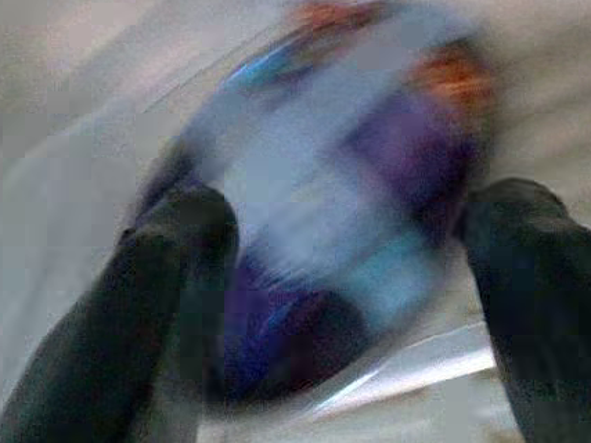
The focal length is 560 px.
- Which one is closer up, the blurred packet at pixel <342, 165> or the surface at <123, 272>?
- The surface at <123, 272>.
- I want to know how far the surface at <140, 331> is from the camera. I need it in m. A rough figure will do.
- 0.06m.
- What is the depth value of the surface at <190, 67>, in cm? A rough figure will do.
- 33cm.
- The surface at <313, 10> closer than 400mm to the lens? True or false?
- True.
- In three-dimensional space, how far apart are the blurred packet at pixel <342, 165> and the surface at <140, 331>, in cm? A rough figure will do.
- 10cm.
